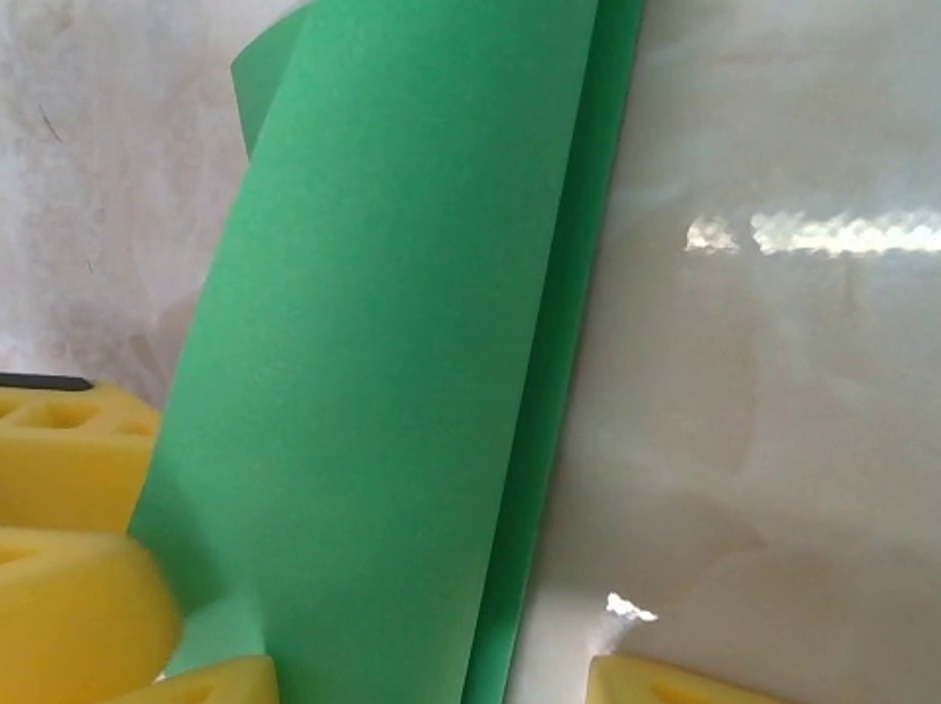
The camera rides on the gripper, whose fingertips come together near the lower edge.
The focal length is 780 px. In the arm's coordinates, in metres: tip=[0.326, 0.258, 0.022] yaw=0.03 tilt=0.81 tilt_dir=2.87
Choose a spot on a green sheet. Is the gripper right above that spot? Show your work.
Green sheet: at (365, 360)
Spot straight below the gripper: (435, 691)
Gap right in the picture ≈ 0.000 m
Gap up in the picture ≈ 0.042 m
Picture right, in the arm's axes = (cos(yaw), sin(yaw)) = (cos(0.03), sin(0.03)) = (1.000, 0.030)
Picture up, in the arm's axes = (-sin(yaw), cos(yaw)) = (-0.030, 1.000)
Move = gap right × picture right + gap up × picture up = 0.000 × (1.000, 0.030) + 0.042 × (-0.030, 1.000) = (-0.001, 0.042) m
New position = tip + move = (0.326, 0.258) + (-0.001, 0.042) = (0.325, 0.300) m
Length of the move = √((-0.001)² + 0.042²) = 0.042 m
Lined up (within 0.02 m)? 0.042 ≥ 0.02, so no
